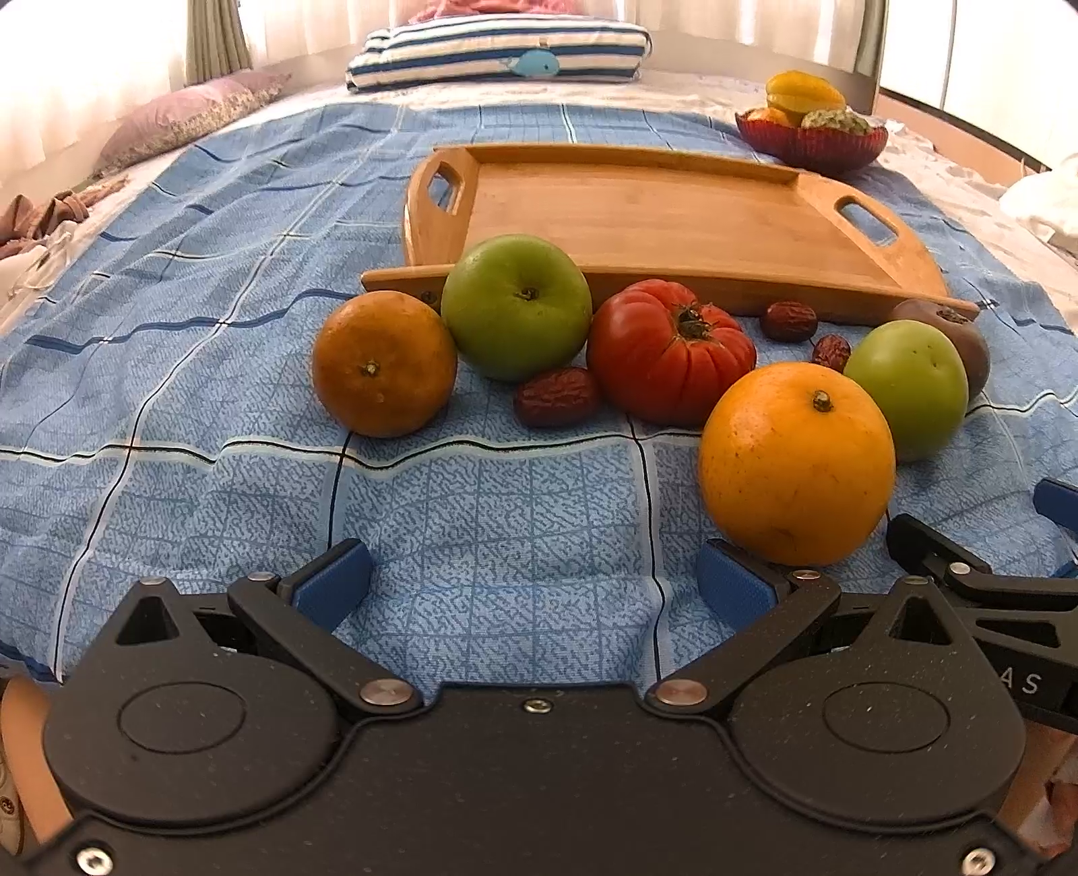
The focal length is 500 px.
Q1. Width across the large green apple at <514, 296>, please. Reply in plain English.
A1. The width of the large green apple at <514, 296> is 5.4 cm.

